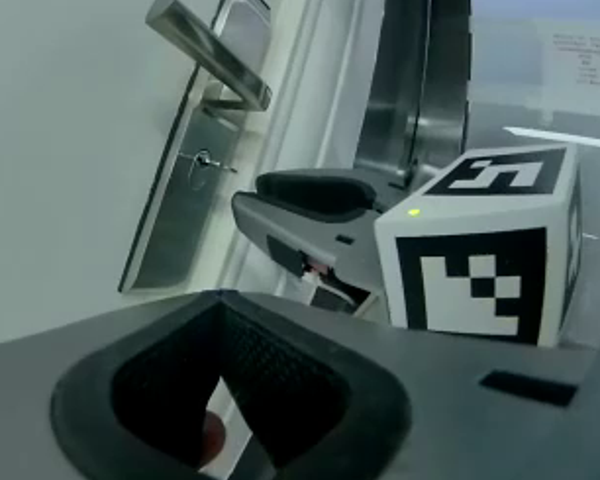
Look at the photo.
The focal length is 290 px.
Query: How much distance separates the camera from point 330,202 in millimeters? No need to be exact. Leave out the unit.
Result: 221
Query: Range to point 448,38 in millimeters? No need to be exact. Leave out the unit.
Result: 594
Query: how far apart point 318,71 and point 287,191
Give it in millimeters. No need to be exact. Leave out the unit.
Result: 194
Query: In this picture, how far from the camera is point 404,95 in millimeters? No need to be exact. Leave out the unit.
Result: 575
Query: Tell me the distance from the viewpoint to point 318,71. Give it in millimeters. No need to be exact. Leave out the unit.
Result: 324
Query: What's the 3D distance point 177,165 to point 448,38 in millimeters? No need to be exact. Leave out the unit.
Result: 713
Query: dist point 330,202 to point 136,261 in millimeters? No need to be exact. Leave out the unit.
Result: 167
Query: Is point 287,191 less than 100 millimetres from the camera? (Y/N)
Result: N
